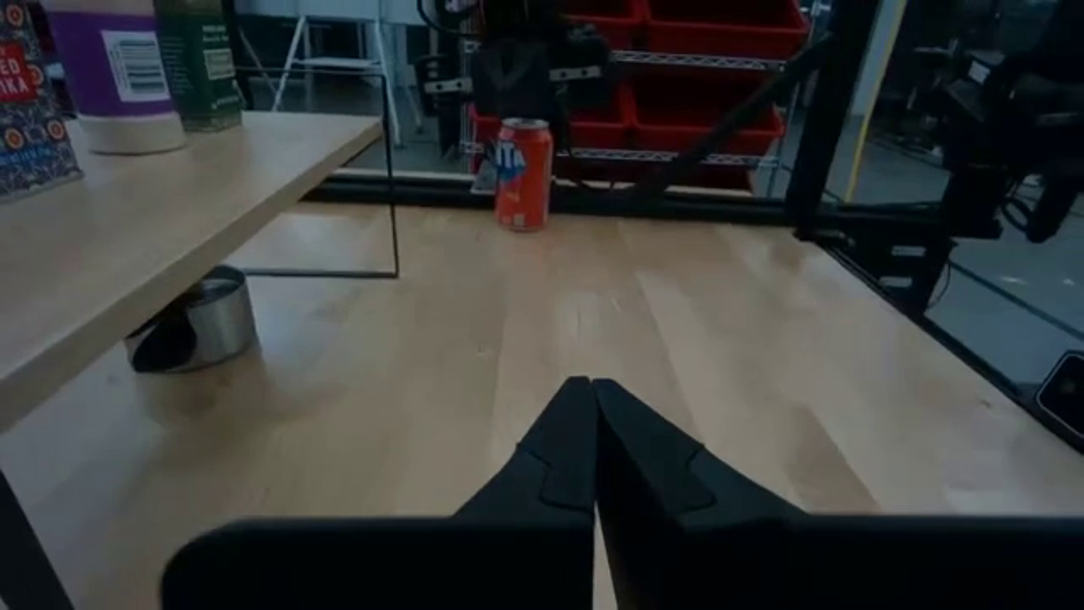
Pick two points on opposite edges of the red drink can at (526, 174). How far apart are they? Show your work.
Real size ≈ 6.1 cm
Endpoints: (497, 174), (549, 174)
Apparent size = 549 − 497 = 52 px
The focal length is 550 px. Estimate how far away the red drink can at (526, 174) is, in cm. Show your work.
Depth = focal length × real size ÷ apparent size = 550 × 6.1 ÷ 52 = 64.5 cm
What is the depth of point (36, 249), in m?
0.18
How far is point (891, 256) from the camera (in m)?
0.72
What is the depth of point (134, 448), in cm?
31.5
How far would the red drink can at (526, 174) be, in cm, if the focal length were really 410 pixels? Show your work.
Depth = focal length × real size ÷ apparent size = 410 × 6.1 ÷ 52 = 48.1 cm
